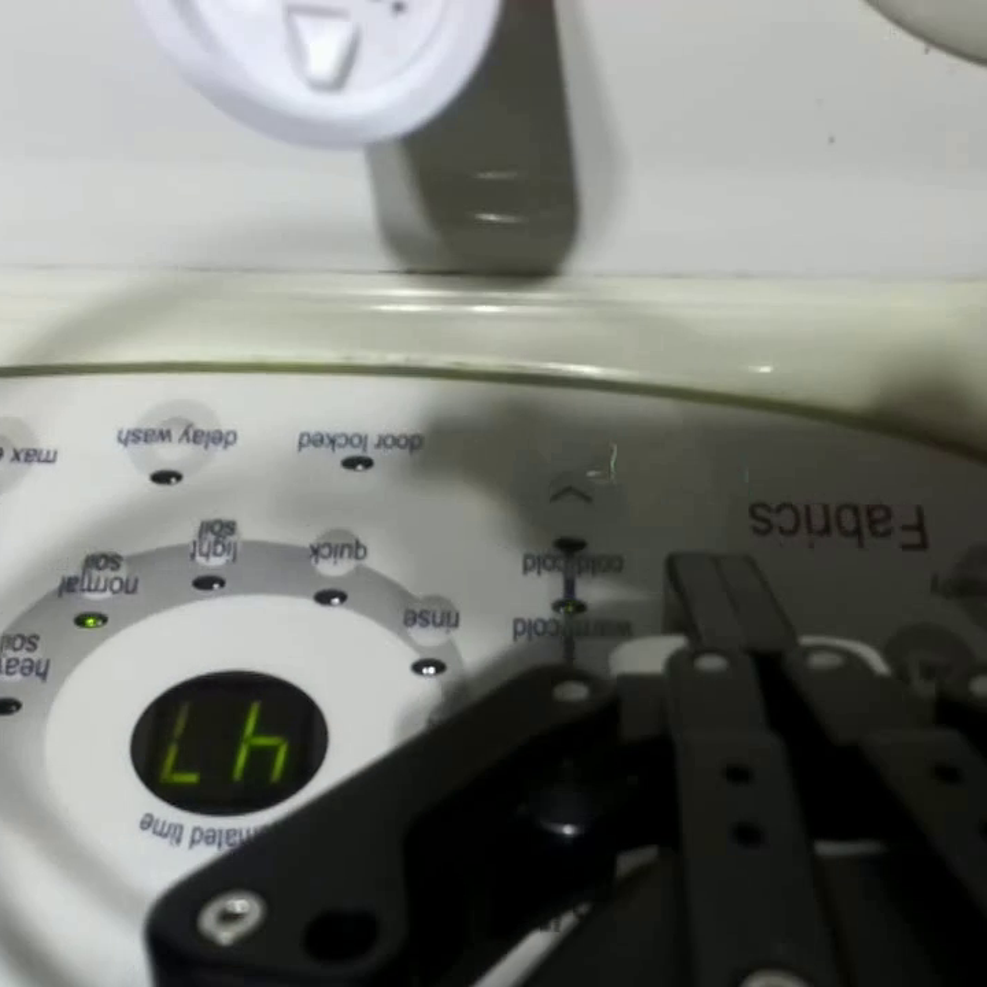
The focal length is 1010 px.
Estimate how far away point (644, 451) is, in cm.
20.0
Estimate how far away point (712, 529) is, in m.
0.192
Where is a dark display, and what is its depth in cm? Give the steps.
Location: (233, 731)
Edges: (132, 743), (325, 743)
Size in the image = 325 − 132 = 193 px
Physical size ≈ 3.4 cm
Depth = focal length × physical size ÷ size in the image = 1010 × 3.4 ÷ 193 = 17.8 cm
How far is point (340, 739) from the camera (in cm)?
17.5
